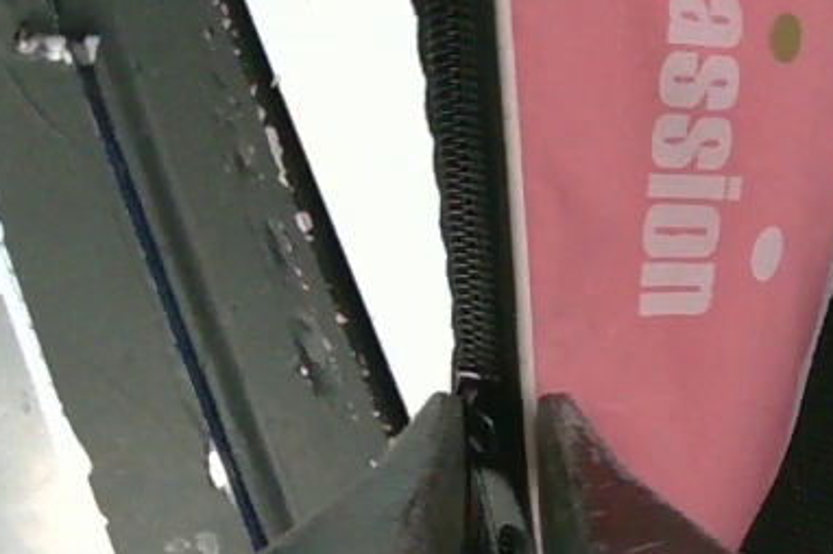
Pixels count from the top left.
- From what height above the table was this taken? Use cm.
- Around 25.0 cm.
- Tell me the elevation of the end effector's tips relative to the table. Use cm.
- Around 11.2 cm.
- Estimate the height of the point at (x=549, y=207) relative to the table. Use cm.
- Around 11.3 cm.
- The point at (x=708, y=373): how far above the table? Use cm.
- Around 8.1 cm.
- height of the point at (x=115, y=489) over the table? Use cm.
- Around 0.0 cm.
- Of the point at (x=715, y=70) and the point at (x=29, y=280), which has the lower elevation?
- The point at (x=29, y=280).
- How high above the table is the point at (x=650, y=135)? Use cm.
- Around 9.8 cm.
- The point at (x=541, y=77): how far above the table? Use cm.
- Around 11.6 cm.
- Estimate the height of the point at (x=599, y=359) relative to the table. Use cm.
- Around 10.2 cm.
